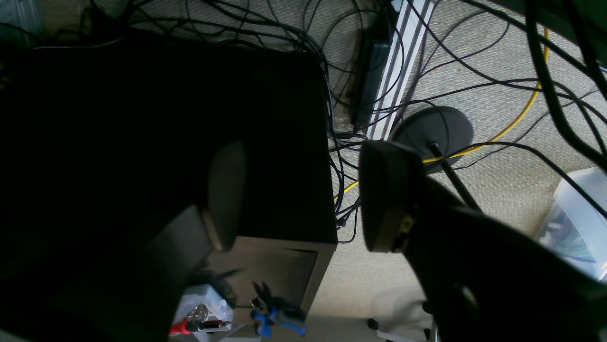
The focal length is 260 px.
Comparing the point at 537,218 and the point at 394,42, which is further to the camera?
the point at 537,218

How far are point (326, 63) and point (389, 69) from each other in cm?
14.6

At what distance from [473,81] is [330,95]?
0.372 meters

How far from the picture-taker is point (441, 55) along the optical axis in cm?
61.9

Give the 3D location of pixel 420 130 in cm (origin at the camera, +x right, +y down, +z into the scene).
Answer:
(30.9, -11.9, 71.2)

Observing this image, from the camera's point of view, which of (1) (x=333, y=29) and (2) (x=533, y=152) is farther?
(2) (x=533, y=152)

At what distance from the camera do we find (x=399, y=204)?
0.078 m

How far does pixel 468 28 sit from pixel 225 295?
0.722 meters

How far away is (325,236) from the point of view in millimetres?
241

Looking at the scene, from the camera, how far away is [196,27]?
573mm

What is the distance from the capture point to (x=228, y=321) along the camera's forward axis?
308mm

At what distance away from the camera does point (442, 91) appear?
0.677 m

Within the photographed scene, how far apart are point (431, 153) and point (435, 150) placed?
1.4 cm

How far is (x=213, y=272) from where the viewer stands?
0.915ft

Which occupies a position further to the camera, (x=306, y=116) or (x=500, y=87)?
(x=500, y=87)

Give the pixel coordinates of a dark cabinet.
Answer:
(167, 133)

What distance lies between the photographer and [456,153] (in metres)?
0.738

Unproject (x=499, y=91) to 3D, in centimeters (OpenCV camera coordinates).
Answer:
(50.5, -21.7, 67.6)
